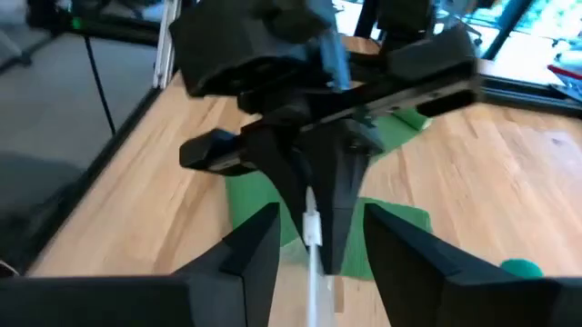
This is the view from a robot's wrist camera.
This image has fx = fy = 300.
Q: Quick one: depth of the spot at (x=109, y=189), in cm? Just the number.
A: 31.5
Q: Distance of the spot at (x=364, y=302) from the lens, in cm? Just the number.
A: 26.8
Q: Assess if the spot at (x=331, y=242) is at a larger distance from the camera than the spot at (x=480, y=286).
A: Yep
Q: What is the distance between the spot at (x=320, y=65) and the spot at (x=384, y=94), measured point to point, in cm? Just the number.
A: 3.7
